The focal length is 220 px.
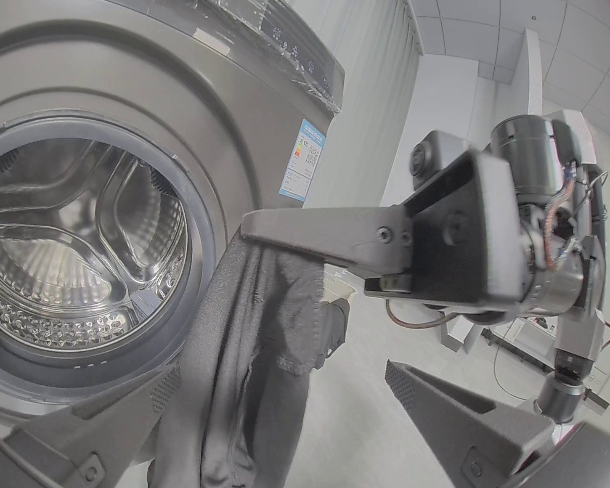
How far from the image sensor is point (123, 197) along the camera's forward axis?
1.169 ft

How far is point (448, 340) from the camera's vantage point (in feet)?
4.84

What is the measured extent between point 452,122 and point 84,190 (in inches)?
119.19

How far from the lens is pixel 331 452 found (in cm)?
47.4

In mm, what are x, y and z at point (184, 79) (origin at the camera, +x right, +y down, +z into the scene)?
(-104, -152, 151)

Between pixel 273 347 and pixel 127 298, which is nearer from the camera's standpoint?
pixel 273 347

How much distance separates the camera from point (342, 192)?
1.63 m

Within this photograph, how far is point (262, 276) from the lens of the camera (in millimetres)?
102

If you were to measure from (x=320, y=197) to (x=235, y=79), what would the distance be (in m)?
1.25

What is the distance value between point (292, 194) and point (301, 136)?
0.282 feet

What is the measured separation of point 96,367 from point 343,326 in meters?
0.67

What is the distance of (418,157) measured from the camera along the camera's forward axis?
0.388ft

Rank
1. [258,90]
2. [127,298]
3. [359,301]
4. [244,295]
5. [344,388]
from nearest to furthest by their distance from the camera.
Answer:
[244,295], [258,90], [127,298], [344,388], [359,301]

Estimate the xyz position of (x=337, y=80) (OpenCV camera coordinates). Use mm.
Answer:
(57, -259, 301)

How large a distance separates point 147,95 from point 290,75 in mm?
168

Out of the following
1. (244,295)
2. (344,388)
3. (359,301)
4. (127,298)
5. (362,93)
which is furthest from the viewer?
(359,301)

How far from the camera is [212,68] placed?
0.16 metres

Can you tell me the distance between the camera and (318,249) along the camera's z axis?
0.301ft

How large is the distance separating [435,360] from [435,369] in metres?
0.13

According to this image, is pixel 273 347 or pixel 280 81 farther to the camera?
pixel 280 81

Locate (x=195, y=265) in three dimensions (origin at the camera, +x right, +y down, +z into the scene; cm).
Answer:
(-14.3, 2.8, 26.4)

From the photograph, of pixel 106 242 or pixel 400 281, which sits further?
pixel 106 242

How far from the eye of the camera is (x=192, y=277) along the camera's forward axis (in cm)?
27.7
